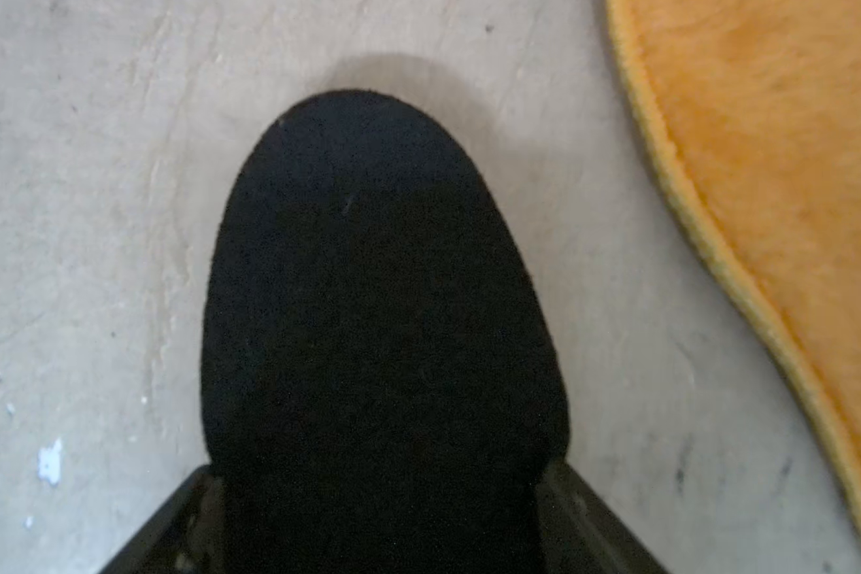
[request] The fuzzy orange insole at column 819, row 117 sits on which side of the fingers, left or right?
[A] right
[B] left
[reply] [A] right
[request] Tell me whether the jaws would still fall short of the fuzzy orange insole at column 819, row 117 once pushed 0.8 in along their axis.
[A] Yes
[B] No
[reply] [A] Yes
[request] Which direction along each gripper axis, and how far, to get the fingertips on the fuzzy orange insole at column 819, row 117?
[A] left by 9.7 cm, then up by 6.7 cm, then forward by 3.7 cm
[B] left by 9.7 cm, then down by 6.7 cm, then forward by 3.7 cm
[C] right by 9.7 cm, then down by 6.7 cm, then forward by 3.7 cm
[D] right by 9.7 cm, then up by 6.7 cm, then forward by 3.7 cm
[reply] [D] right by 9.7 cm, then up by 6.7 cm, then forward by 3.7 cm
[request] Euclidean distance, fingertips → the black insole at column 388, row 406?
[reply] 2.0 cm
